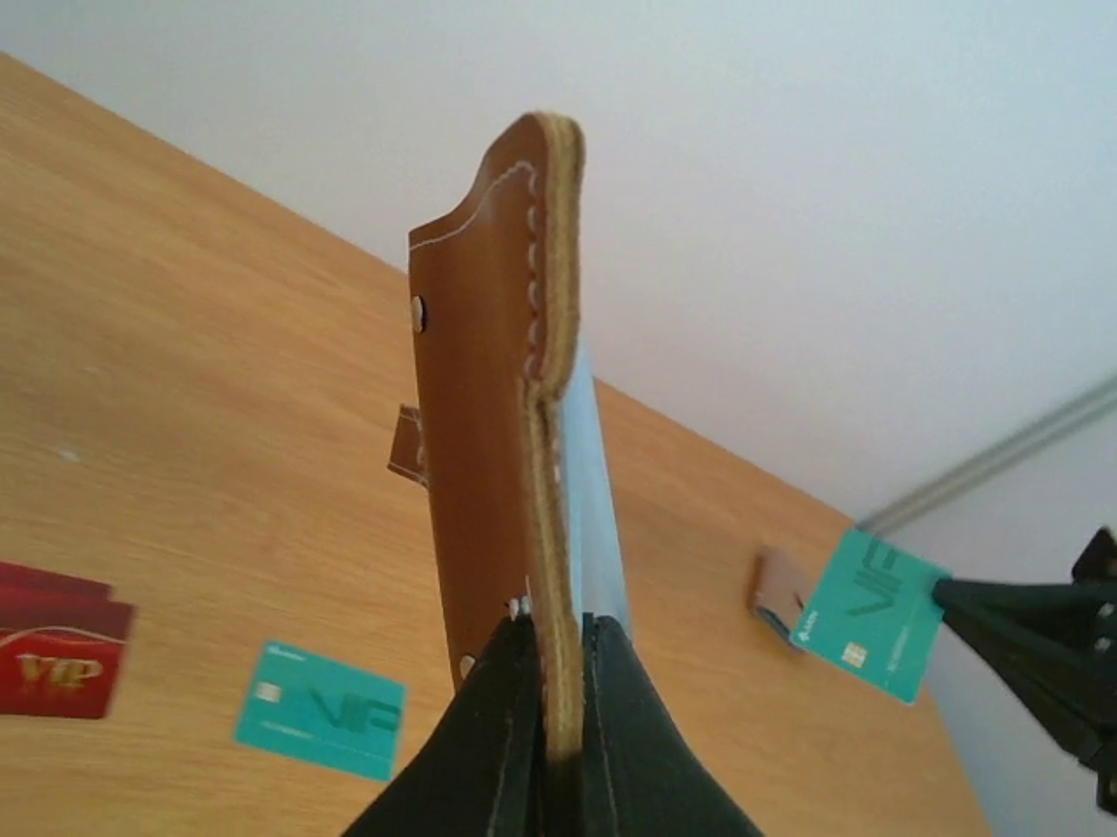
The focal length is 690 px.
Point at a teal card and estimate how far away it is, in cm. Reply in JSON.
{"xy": [316, 710], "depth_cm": 35.4}
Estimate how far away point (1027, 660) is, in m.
0.288
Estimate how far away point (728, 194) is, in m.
0.613
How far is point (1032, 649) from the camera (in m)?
0.284
